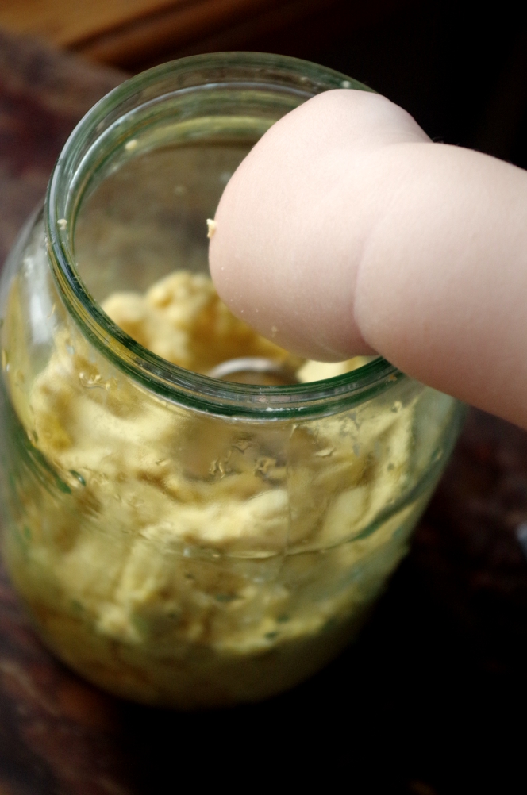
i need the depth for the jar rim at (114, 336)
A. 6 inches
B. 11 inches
B.
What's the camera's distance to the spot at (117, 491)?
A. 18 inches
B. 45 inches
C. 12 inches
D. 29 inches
C.
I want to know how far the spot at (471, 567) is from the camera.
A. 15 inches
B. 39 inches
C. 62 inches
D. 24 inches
A.
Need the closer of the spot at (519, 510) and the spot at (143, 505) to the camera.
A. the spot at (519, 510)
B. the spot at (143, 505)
B.
